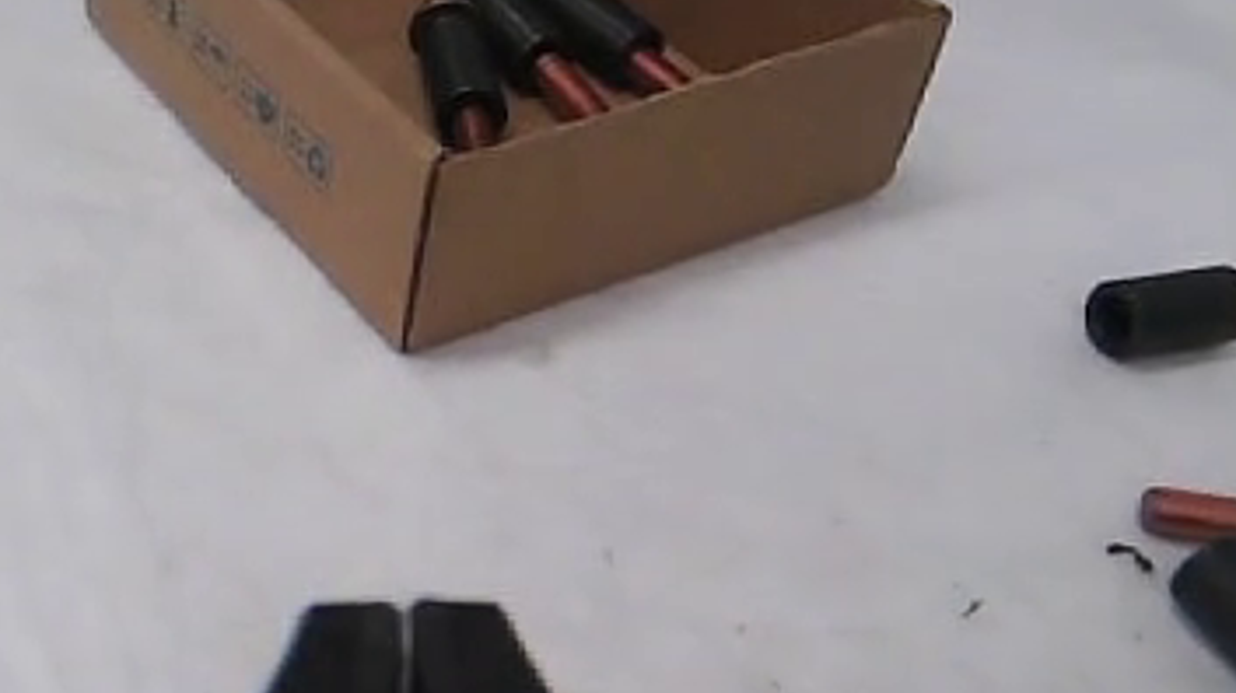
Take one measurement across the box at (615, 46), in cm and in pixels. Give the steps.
True span ≈ 17.4 cm
Endpoints: (173, 108), (936, 2)
Apparent span = √((936 − 173)² + (108 − 2)²) = 770 px
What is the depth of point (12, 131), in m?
0.39
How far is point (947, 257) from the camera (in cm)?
40.2
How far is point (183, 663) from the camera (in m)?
0.28
